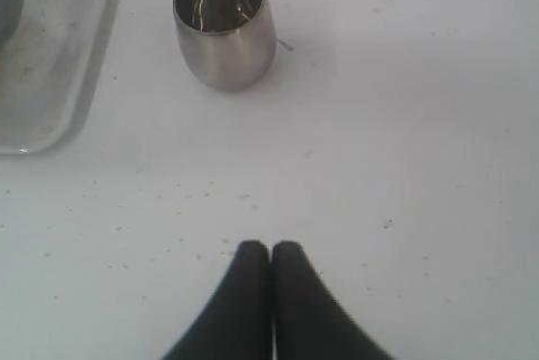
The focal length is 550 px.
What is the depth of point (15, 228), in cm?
39.7
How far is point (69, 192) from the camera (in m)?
0.41
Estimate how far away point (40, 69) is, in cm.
47.3
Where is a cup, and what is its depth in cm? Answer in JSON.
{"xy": [222, 11], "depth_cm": 43.8}
